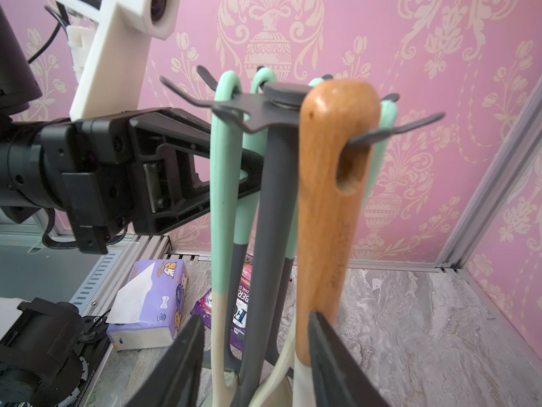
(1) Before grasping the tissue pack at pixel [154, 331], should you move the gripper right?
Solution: no
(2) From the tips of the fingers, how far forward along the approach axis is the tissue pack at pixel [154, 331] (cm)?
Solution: 18.2 centimetres forward.
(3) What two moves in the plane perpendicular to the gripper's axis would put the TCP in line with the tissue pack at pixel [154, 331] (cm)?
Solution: It's 16.2 centimetres left and 26.7 centimetres down.
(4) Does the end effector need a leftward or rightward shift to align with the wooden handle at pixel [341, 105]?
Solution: Right, I think.
